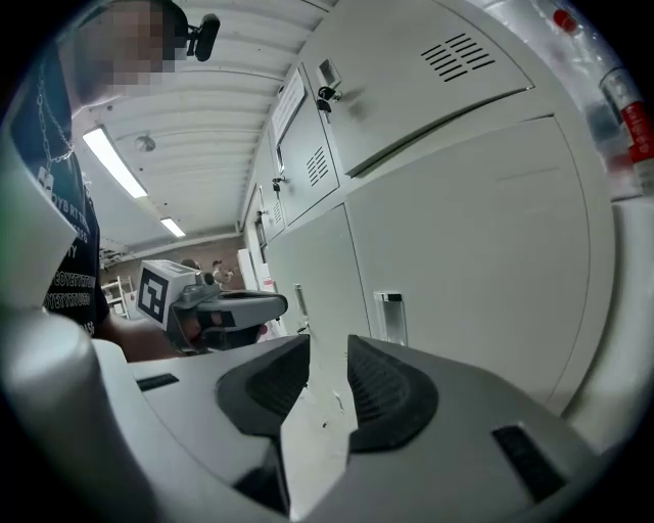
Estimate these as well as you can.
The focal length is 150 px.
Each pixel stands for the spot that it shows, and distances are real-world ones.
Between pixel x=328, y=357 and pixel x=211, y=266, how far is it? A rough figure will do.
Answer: roughly 4.9 meters
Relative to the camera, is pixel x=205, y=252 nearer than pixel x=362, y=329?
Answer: no
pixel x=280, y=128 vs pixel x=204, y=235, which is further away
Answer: pixel x=204, y=235
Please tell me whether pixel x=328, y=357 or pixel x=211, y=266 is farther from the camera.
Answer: pixel x=211, y=266
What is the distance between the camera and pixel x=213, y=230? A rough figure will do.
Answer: roughly 4.0 meters
